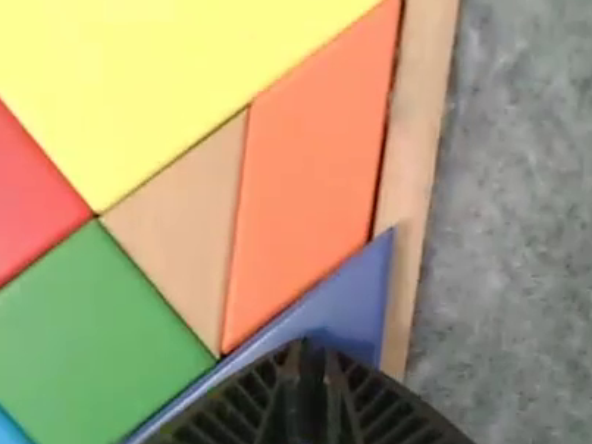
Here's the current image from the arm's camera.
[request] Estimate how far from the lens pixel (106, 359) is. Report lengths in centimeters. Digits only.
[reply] 12.9
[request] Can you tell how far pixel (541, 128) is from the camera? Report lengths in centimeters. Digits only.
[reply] 13.8
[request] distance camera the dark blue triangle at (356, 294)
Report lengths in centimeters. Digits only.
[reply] 12.9
